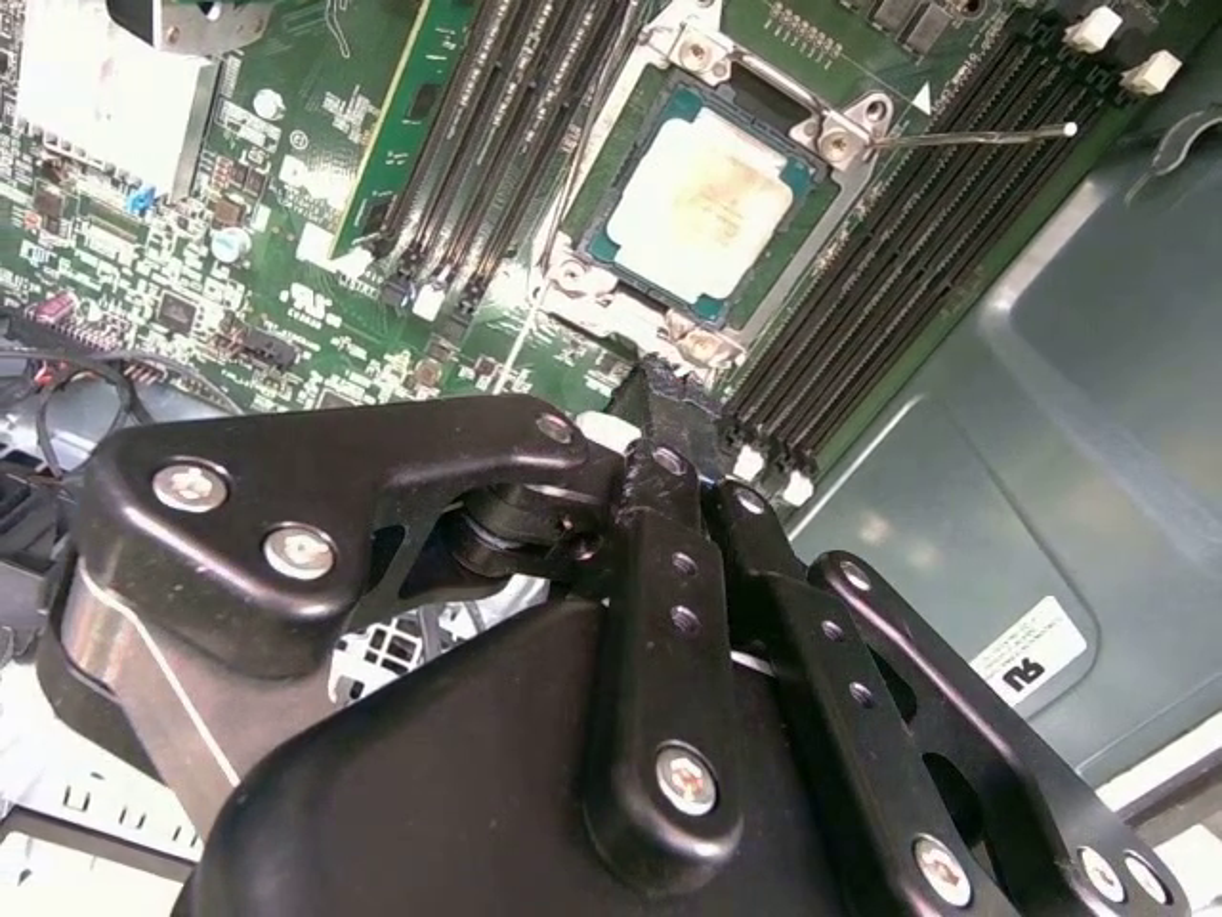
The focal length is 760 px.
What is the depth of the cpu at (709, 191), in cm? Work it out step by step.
True span ≈ 4.9 cm
Edges: (652, 284), (745, 135)
Span in the image = √((745 − 652)² + (284 − 135)²) = 176 px
Distance = focal length × true span / span in the image = 760 × 4.9 / 176 = 21.2 cm
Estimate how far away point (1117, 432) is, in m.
0.17
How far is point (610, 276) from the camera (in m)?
0.23
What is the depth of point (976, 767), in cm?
9.6
